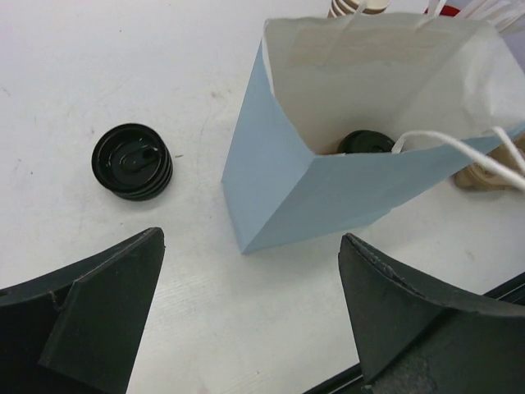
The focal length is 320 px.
Question: Would you say the coffee is left or right of the gripper?
Answer: right

Question: Tell me whether the jaws would still fall short of the coffee once pushed 10 centimeters along their axis.
Answer: yes

